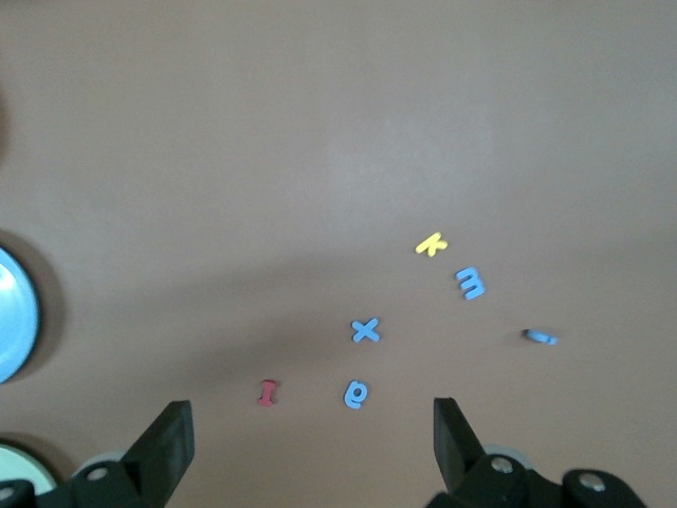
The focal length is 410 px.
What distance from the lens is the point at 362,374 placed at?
1.679 feet

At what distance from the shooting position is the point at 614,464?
0.524 m

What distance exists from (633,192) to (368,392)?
1.327ft

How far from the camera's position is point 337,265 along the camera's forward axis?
498mm

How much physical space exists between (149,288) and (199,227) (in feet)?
0.324

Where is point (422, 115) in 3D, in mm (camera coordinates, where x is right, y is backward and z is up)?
(96, -481, 165)

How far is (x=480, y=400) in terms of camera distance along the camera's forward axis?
51.5 centimetres

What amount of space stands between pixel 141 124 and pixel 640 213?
0.610 metres

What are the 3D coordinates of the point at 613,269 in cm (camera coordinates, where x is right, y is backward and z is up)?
(33.5, -49.9, -1.7)

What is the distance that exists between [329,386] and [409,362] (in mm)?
105

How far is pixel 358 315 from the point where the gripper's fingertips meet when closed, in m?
0.342

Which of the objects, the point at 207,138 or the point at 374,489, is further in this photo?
the point at 374,489

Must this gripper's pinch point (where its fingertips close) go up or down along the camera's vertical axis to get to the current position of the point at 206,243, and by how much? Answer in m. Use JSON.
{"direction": "up", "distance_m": 0.074}

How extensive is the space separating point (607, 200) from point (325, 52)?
38.1cm

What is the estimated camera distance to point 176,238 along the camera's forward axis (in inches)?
19.49

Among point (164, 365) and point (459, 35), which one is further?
point (164, 365)

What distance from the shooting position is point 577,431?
519 mm

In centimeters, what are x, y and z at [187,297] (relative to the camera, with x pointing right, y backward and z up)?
(-18.8, -50.2, -5.2)

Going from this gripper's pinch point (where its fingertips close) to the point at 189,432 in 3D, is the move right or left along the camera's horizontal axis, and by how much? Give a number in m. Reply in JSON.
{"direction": "left", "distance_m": 0.045}

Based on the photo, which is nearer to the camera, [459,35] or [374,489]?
[459,35]

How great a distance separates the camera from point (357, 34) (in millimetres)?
472

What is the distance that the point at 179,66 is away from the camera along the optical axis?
0.476 meters

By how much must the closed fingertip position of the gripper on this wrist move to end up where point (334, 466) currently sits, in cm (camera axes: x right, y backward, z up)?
(0.3, -36.0, -21.1)

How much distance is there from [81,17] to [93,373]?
426mm

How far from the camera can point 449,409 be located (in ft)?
0.445
